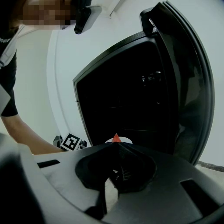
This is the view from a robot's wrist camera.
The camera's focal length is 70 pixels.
Q1. Am I right that the spot at pixel (59, 140) is closer to the camera than the black fridge at (122, 101), or not?
A1. No

Q2. What's the range from the camera to the spot at pixel (68, 117)?
A2. 23.8 inches

Q3. From the black fridge at (122, 101), how far is the spot at pixel (153, 130)?
A3. 10.5 inches

Q4. Relative to the camera, is the spot at pixel (153, 130) farther off than the spot at pixel (109, 52)?
A4. Yes

Q5. quick q: the spot at pixel (97, 60) farther from cam than the spot at pixel (58, 128)?
A5. No

Q6. How far from the camera would you say the spot at pixel (98, 63) is?
A6. 6.6 inches

